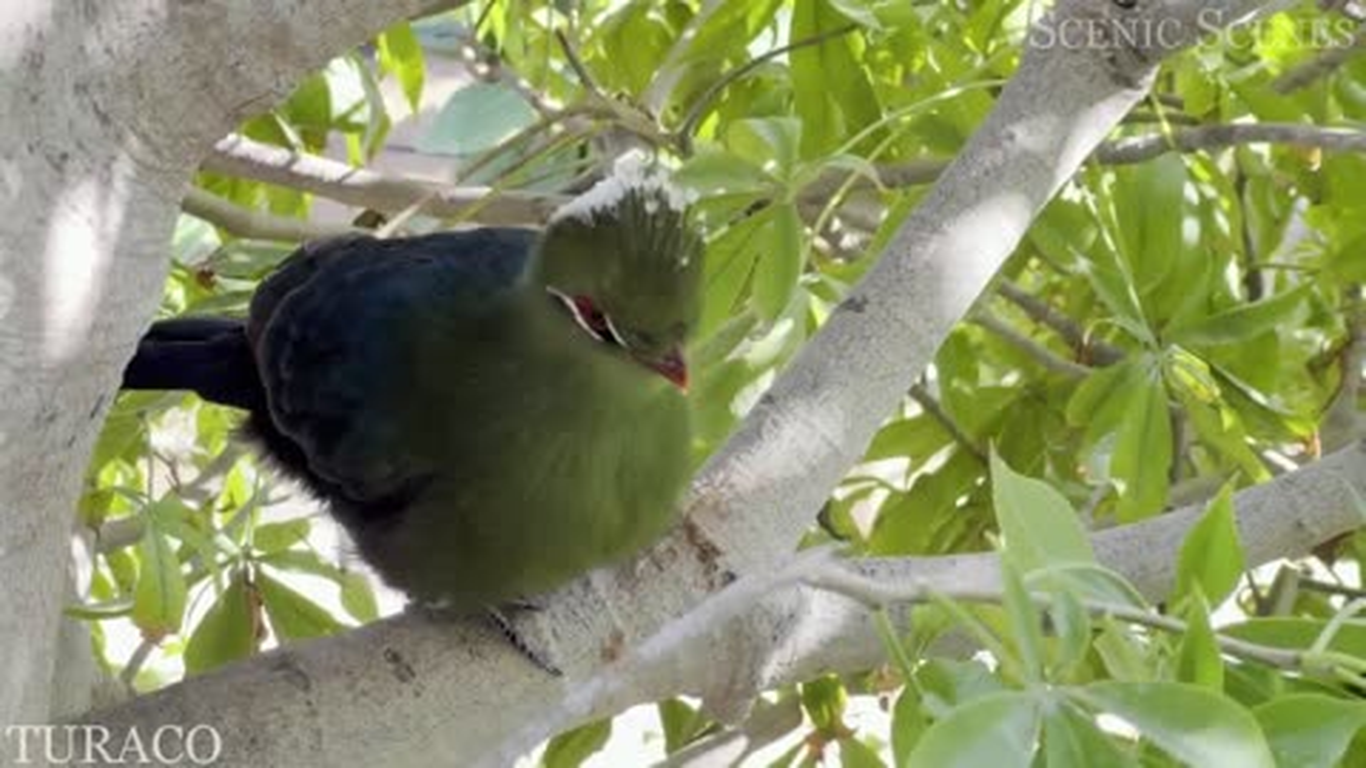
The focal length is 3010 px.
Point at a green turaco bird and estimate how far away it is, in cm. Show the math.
Location: (470, 391)
Opposite edges: (123, 385), (687, 374)
Apparent span = sqrt((687 - 123)^2 + (385 - 374)^2) = 564 px
True span ≈ 22.0 cm
Depth = focal length * true span / apparent span = 3010 * 22.0 / 564 = 117.4 cm
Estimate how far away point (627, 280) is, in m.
1.123
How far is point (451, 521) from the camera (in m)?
1.180
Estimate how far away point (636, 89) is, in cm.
147.0
